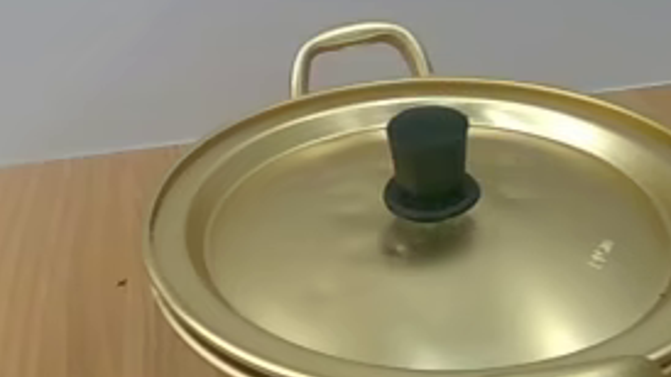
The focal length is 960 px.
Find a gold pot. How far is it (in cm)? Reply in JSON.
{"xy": [454, 285], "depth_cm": 25.0}
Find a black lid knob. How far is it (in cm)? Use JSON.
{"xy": [432, 187], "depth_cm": 26.9}
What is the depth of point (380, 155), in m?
0.311
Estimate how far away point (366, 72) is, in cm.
48.1
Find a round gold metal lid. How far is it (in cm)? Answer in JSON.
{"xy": [601, 246], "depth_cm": 25.7}
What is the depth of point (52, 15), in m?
0.456
